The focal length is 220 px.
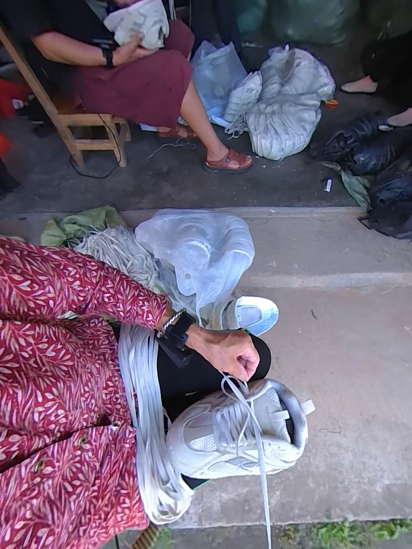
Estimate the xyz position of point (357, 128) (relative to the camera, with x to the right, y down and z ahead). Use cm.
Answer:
(93.3, -90.0, 132.5)

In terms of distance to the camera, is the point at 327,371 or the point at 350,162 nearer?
the point at 327,371

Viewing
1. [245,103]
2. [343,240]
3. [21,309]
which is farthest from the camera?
[245,103]

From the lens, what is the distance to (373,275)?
0.977 metres

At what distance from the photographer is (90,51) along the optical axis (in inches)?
36.75

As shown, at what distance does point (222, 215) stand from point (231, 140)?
1.178m

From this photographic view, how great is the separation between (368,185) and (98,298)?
156.0cm

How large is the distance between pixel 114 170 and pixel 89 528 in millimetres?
1527

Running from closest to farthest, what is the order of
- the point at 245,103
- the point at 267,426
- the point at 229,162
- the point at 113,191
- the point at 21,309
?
the point at 21,309, the point at 267,426, the point at 113,191, the point at 229,162, the point at 245,103

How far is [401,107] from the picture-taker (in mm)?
1816

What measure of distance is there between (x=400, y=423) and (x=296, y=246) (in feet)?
2.423

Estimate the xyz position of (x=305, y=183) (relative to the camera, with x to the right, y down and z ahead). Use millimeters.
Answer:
(596, -547, 1296)

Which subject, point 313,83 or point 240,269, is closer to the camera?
point 240,269

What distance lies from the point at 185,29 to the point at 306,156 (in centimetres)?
123.6

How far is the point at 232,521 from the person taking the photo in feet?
2.028

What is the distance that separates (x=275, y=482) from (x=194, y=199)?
122.5 centimetres

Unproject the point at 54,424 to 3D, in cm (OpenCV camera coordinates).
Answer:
(-16.1, 15.9, 22.9)

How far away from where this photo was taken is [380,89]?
1.939 m

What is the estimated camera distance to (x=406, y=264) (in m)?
1.005

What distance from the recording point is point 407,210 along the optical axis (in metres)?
0.930

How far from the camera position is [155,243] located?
77.3 centimetres

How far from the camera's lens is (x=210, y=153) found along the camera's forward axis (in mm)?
1321

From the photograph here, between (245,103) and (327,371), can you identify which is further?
(245,103)
